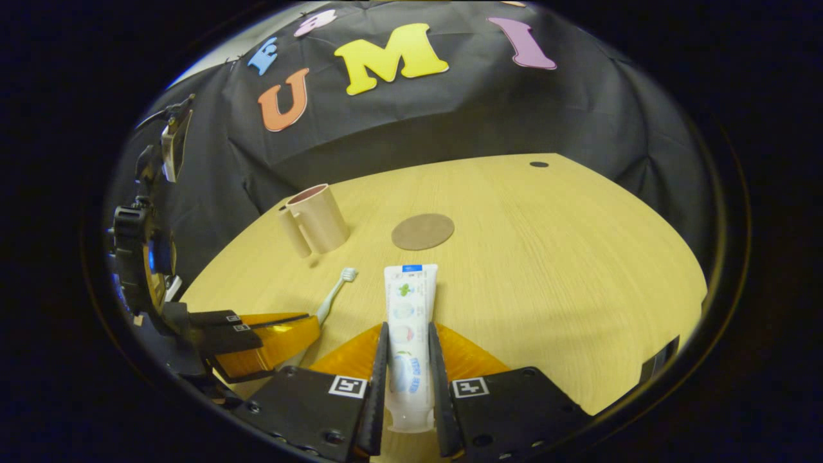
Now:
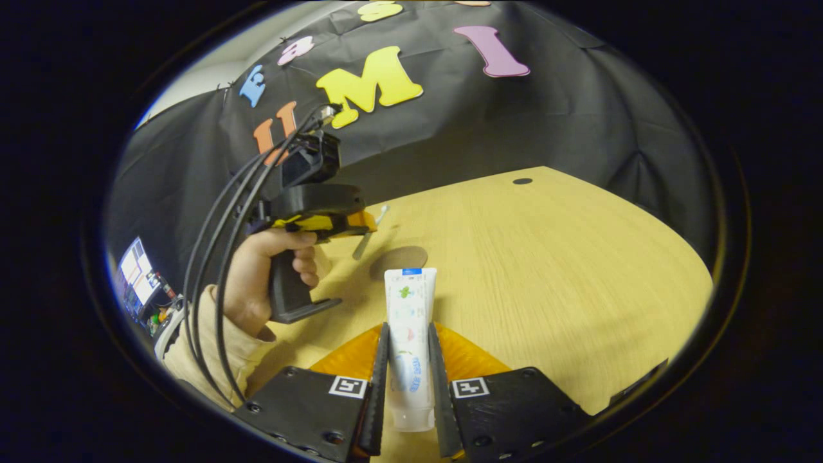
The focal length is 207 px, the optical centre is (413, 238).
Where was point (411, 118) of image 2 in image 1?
[433, 92]
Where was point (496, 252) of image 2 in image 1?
[529, 226]
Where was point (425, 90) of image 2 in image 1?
[451, 68]
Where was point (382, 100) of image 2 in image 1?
[404, 71]
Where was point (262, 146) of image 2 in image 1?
[266, 111]
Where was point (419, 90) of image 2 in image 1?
[445, 66]
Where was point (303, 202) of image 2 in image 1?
moved
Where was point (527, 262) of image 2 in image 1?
[560, 238]
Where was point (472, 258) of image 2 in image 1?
[508, 229]
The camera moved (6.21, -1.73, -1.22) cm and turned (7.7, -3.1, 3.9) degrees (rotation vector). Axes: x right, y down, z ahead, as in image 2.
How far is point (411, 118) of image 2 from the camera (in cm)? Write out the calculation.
Same point in image 1: (433, 92)
Lens distortion: too large to triangulate
Depth ≈ 54.3 cm
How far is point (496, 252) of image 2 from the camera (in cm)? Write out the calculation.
Same point in image 1: (529, 226)
Lens distortion: too large to triangulate
Depth ≈ 25.0 cm
